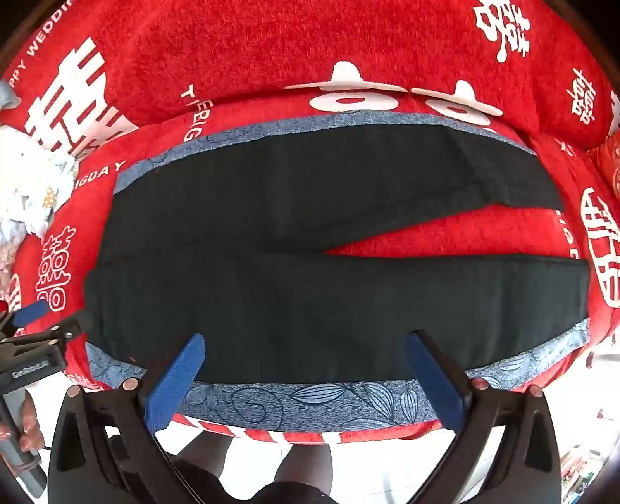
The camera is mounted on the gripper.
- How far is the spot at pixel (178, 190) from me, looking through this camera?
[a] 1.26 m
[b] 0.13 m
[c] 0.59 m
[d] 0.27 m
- [d] 0.27 m
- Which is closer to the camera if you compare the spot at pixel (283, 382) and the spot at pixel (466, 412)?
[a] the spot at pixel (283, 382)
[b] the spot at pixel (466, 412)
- [b] the spot at pixel (466, 412)
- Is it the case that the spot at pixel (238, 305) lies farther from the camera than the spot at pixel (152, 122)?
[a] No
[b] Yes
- [a] No
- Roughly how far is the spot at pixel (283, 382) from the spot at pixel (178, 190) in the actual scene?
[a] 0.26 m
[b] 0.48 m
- [a] 0.26 m
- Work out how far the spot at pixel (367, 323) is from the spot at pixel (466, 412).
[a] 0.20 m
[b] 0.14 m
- [b] 0.14 m
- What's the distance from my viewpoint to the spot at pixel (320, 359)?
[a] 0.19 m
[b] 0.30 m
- [a] 0.19 m
